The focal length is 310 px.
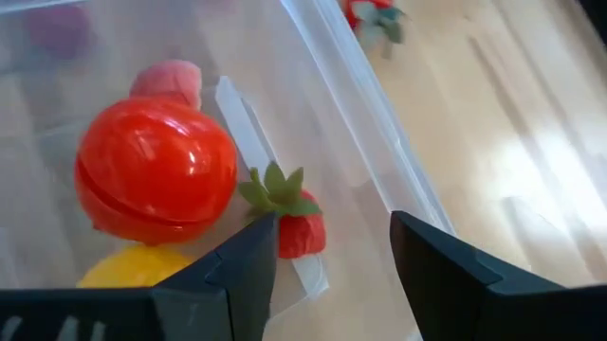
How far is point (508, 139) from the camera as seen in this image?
0.687 ft

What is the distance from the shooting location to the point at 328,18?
194 mm

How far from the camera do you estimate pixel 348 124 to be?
0.179m

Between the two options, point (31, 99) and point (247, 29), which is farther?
point (247, 29)

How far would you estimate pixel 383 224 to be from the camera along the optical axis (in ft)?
0.556

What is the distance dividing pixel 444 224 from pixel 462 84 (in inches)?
3.93

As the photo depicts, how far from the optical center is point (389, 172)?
0.178m

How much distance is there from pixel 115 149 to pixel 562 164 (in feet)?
0.889

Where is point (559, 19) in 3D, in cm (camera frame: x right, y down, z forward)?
(20.9, -12.8, 25.5)

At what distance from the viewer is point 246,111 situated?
16.5 cm

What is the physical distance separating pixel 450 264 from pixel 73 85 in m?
0.174

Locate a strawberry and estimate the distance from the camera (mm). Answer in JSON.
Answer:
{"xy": [298, 227], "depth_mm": 142}

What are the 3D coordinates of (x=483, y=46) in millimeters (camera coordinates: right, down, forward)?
(128, -92, 225)

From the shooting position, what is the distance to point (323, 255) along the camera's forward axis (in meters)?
0.156

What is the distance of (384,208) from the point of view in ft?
0.564

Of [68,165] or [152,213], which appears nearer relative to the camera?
[152,213]

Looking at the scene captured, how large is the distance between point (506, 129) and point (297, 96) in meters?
0.148

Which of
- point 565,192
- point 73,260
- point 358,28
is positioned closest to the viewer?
point 73,260
